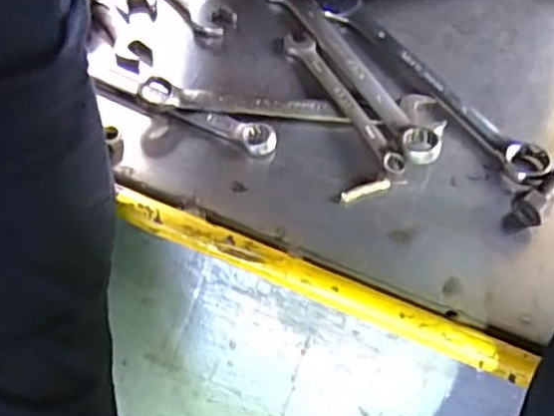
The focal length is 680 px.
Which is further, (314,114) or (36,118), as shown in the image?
(314,114)

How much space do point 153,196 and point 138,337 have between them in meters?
0.09

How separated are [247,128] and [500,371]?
0.576 feet

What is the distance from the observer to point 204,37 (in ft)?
1.35

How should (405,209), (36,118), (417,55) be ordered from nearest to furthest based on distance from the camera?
(36,118) < (405,209) < (417,55)

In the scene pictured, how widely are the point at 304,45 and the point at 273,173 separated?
8.9 centimetres

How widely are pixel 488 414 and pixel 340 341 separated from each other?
0.08 meters

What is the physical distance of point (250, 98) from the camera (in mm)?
379

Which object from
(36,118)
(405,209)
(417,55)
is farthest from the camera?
(417,55)

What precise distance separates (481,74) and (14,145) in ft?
0.89

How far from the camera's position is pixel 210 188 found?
1.178 ft

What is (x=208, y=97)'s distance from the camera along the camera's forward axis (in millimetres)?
379

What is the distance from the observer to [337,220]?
355mm

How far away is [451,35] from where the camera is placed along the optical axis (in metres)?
0.43

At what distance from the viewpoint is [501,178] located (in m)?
0.37

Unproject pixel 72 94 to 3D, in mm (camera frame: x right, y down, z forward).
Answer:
(-95, -53, 315)

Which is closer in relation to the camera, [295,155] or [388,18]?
[295,155]

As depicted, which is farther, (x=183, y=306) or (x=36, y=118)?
(x=183, y=306)

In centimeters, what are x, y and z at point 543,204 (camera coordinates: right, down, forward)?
(13.3, -0.2, 34.5)

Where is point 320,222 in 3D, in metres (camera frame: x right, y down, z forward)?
(0.022, 0.008, 0.353)

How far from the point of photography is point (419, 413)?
1.182 feet

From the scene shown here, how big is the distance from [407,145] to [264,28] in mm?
121

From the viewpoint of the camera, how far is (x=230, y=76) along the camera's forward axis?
405mm
